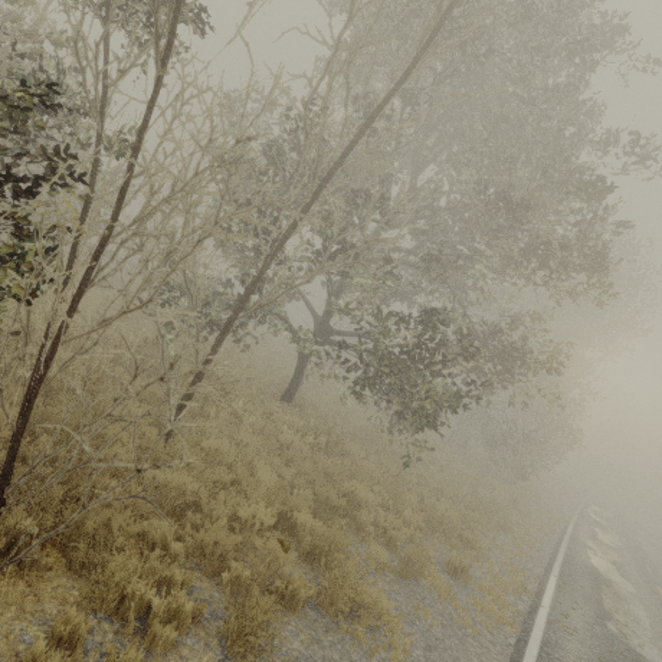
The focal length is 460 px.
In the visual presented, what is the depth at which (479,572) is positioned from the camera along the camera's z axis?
11.0m

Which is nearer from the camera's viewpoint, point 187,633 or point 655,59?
point 187,633

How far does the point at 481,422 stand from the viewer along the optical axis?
2909 centimetres

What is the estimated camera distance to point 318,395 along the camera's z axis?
70.1 feet

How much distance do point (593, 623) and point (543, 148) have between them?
1190cm

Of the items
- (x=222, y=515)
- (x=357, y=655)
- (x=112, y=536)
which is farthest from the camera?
(x=222, y=515)

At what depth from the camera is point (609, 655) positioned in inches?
378

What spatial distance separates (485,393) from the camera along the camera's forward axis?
634 inches

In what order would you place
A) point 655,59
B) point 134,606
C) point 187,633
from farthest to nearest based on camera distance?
point 655,59
point 187,633
point 134,606

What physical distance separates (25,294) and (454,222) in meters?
14.8

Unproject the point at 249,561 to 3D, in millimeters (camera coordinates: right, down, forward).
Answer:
(-1050, 2957, 5919)

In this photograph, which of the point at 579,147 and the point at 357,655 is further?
the point at 579,147

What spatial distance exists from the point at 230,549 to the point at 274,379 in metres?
14.0

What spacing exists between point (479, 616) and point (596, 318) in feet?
78.1

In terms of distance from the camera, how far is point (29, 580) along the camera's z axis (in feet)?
14.3

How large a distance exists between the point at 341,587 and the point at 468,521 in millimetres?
9930

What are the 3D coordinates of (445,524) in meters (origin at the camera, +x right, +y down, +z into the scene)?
(2.90, 4.94, 11.99)

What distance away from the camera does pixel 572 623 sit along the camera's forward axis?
33.8ft

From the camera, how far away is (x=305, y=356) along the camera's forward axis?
1585 cm

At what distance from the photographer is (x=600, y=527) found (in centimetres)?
3095

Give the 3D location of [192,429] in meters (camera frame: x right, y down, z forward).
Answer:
(-2.78, 1.97, 9.13)

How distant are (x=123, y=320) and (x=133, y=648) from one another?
1290 centimetres

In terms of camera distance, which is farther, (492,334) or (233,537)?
(492,334)
